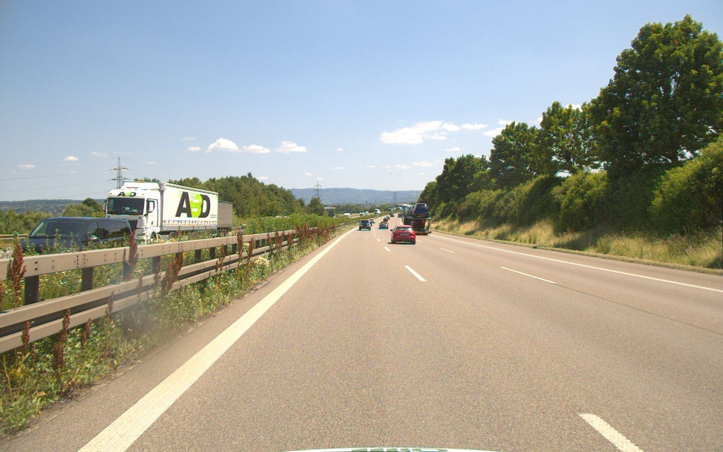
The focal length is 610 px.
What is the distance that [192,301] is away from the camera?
976 cm

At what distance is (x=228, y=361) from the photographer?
6820 millimetres

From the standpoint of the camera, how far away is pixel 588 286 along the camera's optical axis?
16.1 meters

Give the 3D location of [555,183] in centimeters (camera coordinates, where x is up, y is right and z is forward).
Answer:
(390, 1984, 6398)

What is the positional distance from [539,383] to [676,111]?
42.5m

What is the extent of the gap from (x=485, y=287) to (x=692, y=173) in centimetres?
2435

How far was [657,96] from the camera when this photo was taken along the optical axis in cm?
4102

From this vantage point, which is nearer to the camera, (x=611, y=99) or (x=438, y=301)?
(x=438, y=301)

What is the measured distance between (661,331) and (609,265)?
16.8 meters

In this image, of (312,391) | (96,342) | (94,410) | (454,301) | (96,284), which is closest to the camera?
(94,410)

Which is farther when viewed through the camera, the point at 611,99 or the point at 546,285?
the point at 611,99

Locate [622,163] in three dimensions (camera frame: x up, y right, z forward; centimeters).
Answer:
(430, 1958, 4666)

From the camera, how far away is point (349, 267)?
22.0 m

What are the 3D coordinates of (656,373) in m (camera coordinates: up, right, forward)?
(-1.55, 3.13, 6.57)

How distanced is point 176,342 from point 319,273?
36.6 feet

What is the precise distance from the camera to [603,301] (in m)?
12.8

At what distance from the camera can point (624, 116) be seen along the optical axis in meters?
42.0

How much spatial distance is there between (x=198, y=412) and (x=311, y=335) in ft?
11.6

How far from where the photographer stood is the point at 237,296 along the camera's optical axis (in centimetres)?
1254

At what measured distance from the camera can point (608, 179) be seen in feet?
157

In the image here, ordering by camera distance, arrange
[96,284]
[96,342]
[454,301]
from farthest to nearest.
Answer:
[454,301]
[96,284]
[96,342]

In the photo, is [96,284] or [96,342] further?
[96,284]

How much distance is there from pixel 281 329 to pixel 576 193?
47.2m
